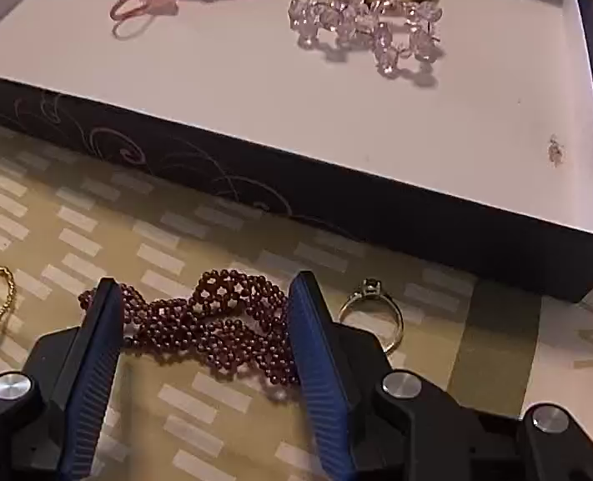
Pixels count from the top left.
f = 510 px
> I'd like the distance from the camera to pixel (107, 431). Give it in metres. Digits only.
0.12
> Say the depth of pixel (183, 21). Give it in metres. Digits only.
0.22
> camera to pixel (343, 413) distance pls
Give it in metres. Digits only.
0.08
> Can you tell how far pixel (469, 343) is from the camera? Give it in metres. Digits only.
0.14
